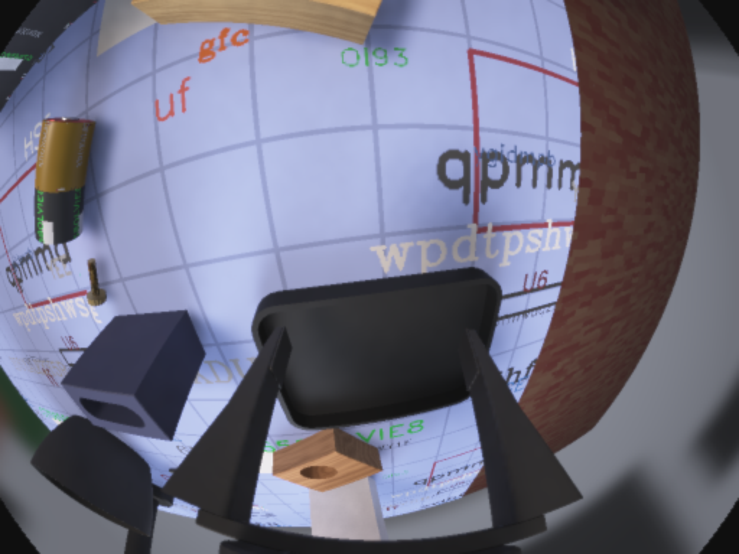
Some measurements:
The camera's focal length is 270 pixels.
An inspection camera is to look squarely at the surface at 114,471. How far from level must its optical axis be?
13 degrees
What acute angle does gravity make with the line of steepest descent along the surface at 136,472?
17 degrees
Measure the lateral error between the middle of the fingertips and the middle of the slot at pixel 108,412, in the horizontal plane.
131 mm
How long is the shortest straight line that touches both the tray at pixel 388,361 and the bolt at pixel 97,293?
102 mm
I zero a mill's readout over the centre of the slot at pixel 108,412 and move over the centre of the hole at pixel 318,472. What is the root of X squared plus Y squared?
161 mm
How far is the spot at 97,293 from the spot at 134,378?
76 mm
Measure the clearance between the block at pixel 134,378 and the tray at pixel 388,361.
41 mm
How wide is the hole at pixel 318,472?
32 mm
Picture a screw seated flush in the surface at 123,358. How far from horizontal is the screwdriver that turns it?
0 degrees
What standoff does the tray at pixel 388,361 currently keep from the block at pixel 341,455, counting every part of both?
17 mm
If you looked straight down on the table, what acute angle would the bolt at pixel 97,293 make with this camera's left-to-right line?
72 degrees
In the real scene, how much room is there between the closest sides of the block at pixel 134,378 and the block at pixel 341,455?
109 mm
